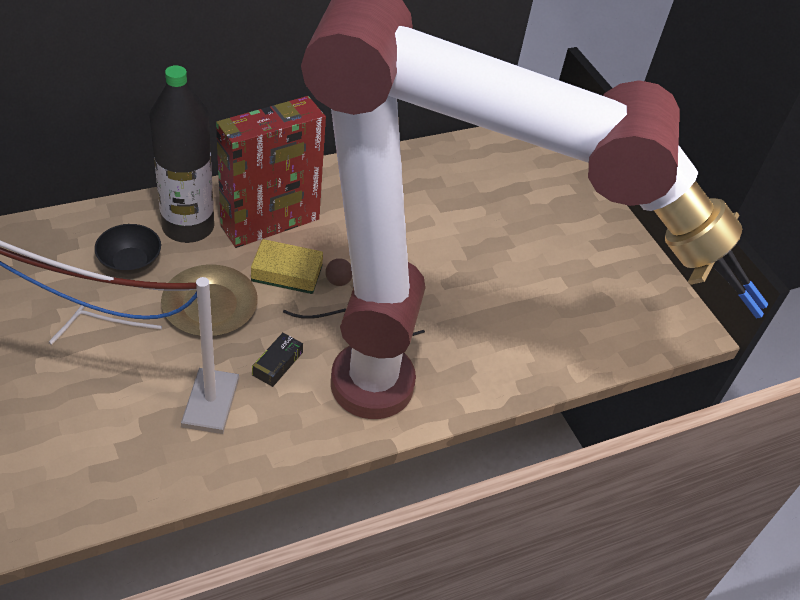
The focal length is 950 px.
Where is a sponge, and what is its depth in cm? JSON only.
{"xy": [287, 266], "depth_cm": 152.7}
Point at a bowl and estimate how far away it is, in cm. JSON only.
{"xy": [128, 248], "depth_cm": 155.8}
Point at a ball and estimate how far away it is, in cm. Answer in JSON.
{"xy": [339, 272], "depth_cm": 152.6}
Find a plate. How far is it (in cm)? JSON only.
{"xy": [225, 299], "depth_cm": 150.8}
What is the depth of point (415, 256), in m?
1.62
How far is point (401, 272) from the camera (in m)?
1.22
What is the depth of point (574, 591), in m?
1.48
